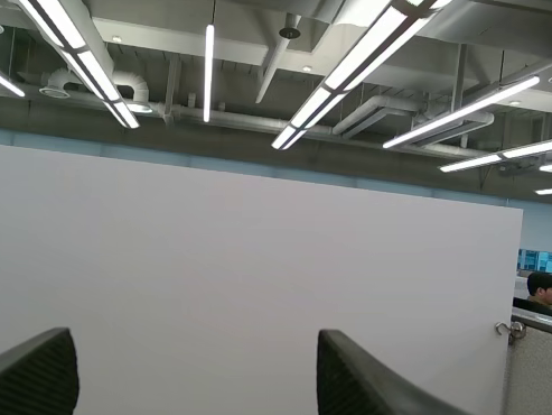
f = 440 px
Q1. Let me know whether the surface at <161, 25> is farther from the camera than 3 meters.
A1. Yes.

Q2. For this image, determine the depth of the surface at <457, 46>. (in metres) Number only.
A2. 4.01

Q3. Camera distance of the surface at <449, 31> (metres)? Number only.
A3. 2.45

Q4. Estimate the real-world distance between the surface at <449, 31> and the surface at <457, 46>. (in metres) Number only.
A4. 1.76

